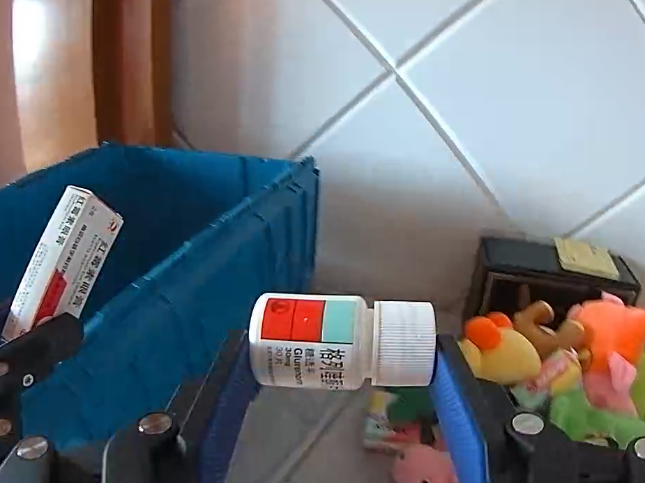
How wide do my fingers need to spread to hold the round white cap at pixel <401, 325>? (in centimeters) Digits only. 1.6
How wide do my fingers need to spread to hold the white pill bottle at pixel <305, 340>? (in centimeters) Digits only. 2.6
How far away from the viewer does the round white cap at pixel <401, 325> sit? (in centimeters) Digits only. 11.1
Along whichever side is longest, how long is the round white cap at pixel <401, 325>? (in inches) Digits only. 0.9
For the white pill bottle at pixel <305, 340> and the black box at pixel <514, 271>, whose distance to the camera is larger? black box
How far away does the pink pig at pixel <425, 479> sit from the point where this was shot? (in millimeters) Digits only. 401
